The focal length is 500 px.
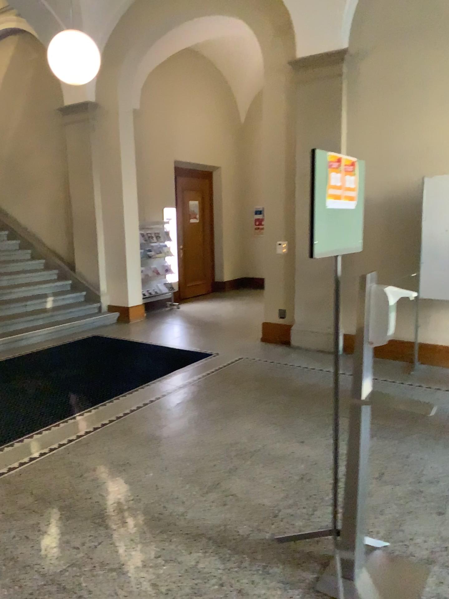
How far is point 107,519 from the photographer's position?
2.60 meters

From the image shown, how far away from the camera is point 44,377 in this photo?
4816mm

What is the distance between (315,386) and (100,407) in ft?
6.35

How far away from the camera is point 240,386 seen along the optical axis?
459 centimetres

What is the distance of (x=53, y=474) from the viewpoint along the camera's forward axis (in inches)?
121

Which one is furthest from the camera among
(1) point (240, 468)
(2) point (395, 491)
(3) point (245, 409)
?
(3) point (245, 409)

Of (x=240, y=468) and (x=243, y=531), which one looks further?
(x=240, y=468)

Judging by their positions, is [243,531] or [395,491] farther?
[395,491]

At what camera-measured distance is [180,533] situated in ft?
8.13

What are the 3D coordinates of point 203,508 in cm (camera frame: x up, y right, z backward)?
(-117, -11, -269)

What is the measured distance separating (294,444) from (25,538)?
1.76 metres

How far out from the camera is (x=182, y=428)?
372 centimetres

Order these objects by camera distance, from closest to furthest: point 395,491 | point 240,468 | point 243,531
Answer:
point 243,531, point 395,491, point 240,468

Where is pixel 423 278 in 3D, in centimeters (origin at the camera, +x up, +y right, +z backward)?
(14, 196, -486)

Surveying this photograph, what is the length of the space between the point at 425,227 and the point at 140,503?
3646mm

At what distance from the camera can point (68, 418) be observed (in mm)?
3896

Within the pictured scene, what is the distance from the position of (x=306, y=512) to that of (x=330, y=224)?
5.22ft

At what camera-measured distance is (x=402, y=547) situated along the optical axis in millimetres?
2354

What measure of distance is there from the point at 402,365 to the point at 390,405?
1.13 meters

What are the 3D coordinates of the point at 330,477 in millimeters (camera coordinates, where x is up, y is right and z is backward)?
(-1103, 636, -2963)

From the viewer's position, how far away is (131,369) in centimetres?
499

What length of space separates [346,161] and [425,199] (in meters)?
3.17
